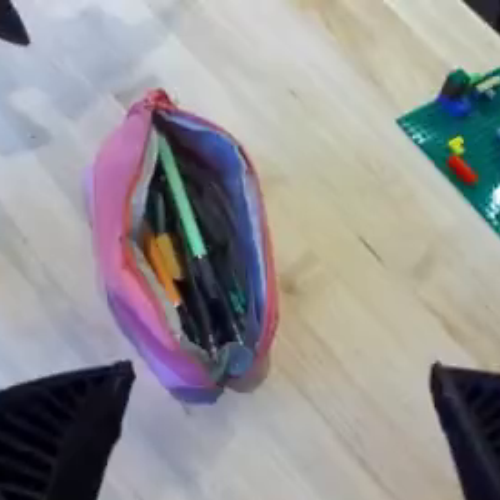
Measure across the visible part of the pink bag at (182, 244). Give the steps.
True span ≈ 22.6 cm
Edge pixels: (153, 92), (212, 401)
Span in the image = sqrt((212 - 153)^2 + (401 - 92)^2) = 315 px
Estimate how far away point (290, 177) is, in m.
0.584
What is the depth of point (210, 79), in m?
0.614
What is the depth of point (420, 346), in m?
0.537
